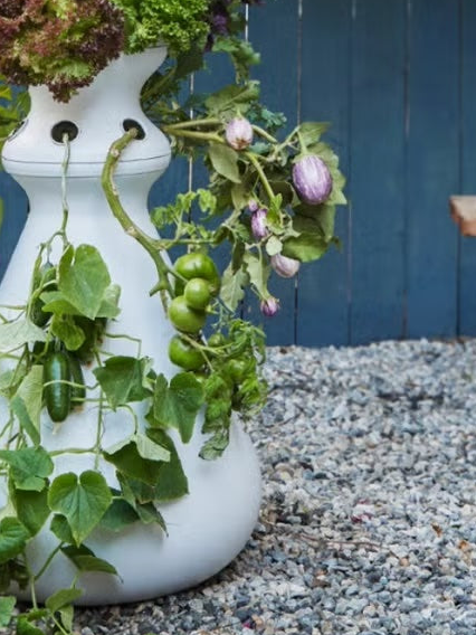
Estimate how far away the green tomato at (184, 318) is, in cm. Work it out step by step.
Edges: (169, 303), (201, 330)
Physical size ~ 7.3 cm
Apparent size = sqrt((201 - 169)**2 + (330 - 303)**2) = 42 px
Focal length ~ 1430 px
Depth = focal length * physical size / apparent size = 1430 * 7.3 / 42 = 248.5 cm
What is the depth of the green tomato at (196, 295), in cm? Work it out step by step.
Edges: (199, 278), (199, 311)
Physical size ~ 5.8 cm
Apparent size = 311 - 278 = 33 px
Depth = focal length * physical size / apparent size = 1430 * 5.8 / 33 = 251.3 cm
